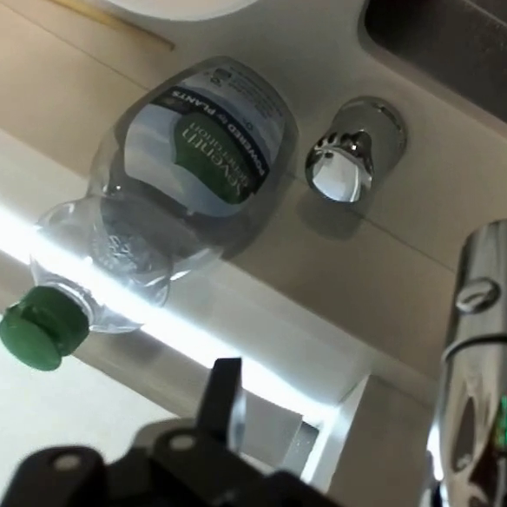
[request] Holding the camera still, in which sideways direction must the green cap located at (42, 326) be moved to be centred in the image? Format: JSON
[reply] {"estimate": "right"}
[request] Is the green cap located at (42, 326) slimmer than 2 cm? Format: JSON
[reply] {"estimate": false}
